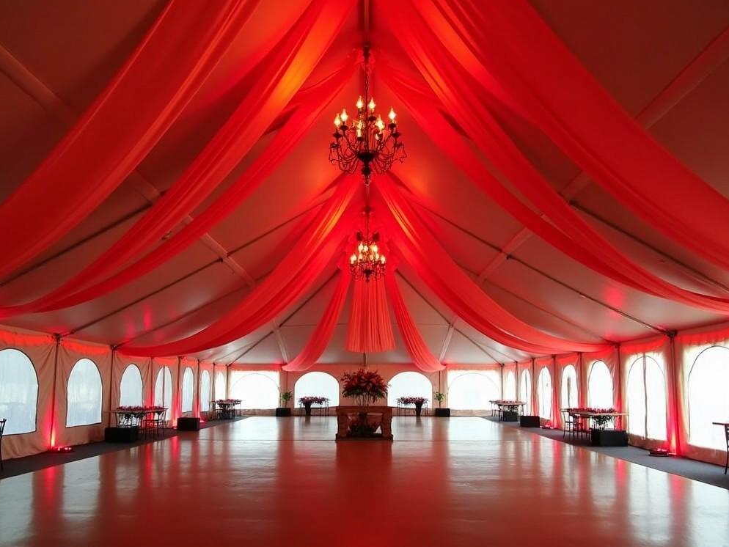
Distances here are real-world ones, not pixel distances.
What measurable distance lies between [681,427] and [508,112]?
801 centimetres

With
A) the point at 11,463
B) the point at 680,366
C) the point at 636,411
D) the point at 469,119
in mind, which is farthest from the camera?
the point at 636,411

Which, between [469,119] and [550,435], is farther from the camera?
[550,435]

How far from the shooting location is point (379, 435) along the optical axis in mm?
13501

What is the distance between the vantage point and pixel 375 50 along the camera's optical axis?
7.16m

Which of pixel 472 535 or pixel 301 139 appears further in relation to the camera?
pixel 301 139

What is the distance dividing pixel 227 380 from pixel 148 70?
66.6 ft

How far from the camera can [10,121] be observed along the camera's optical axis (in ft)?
15.6

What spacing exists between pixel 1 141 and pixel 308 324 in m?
14.3

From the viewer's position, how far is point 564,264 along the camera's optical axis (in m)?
9.65

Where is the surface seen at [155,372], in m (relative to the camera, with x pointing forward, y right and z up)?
(16.18, -5.89, -2.81)

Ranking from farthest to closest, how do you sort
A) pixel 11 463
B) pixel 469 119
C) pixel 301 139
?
pixel 11 463, pixel 301 139, pixel 469 119

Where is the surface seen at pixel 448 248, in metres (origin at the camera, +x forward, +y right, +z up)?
(12.30, 1.80, 0.54)

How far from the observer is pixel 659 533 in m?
4.82

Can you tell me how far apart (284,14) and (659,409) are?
11.0m

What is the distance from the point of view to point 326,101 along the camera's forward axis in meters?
6.94

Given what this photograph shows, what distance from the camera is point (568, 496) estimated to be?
6.38 m

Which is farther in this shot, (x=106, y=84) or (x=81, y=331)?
(x=81, y=331)

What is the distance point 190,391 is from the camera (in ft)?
63.5

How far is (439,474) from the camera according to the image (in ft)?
25.9

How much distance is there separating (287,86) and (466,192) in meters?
4.30

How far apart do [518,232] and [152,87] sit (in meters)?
6.75

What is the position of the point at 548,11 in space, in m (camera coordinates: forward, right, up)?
(4.69, 1.50, 2.14)
